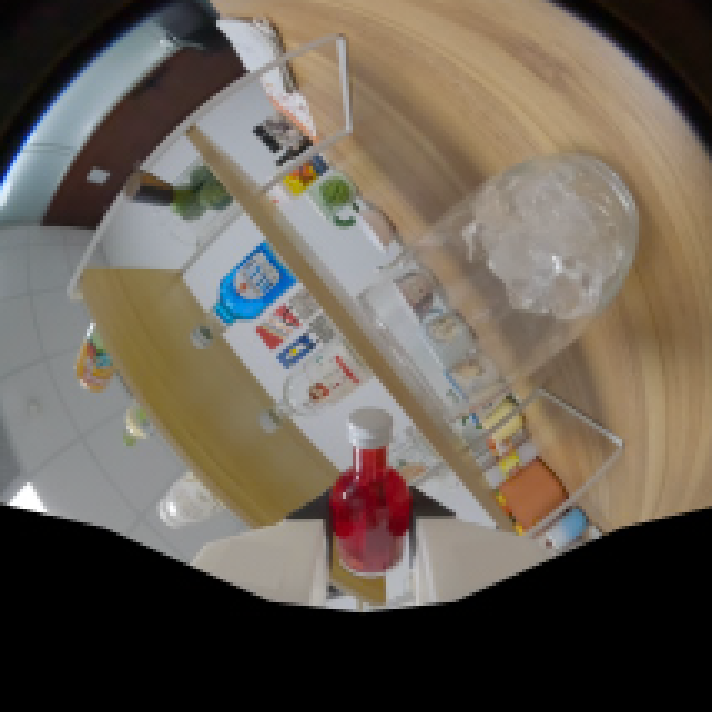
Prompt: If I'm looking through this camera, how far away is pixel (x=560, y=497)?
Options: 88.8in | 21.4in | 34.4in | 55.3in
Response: 21.4in

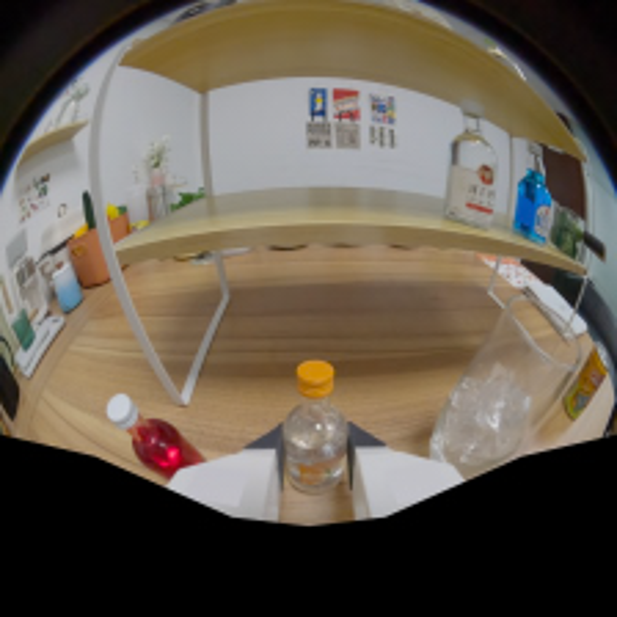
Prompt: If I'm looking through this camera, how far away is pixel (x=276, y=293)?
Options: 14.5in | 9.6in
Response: 14.5in

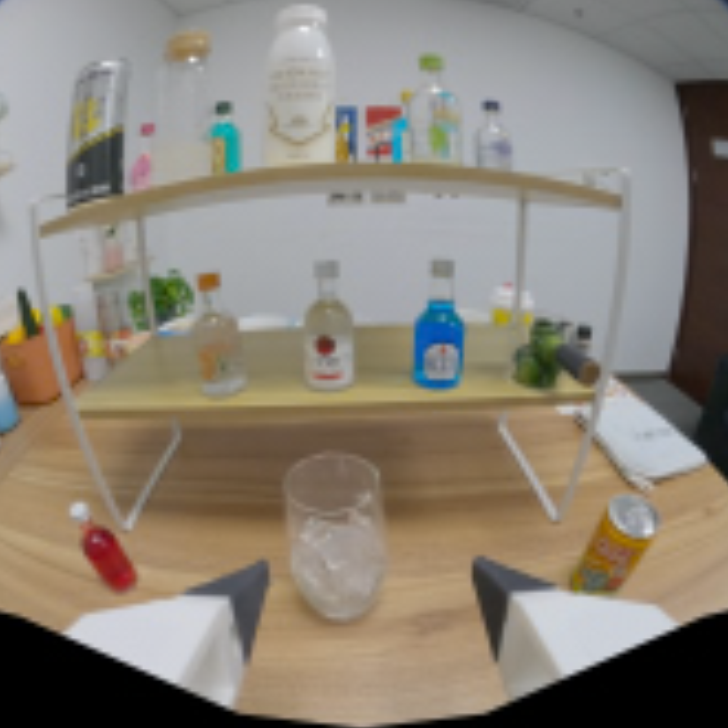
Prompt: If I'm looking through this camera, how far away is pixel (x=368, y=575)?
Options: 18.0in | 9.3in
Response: 9.3in

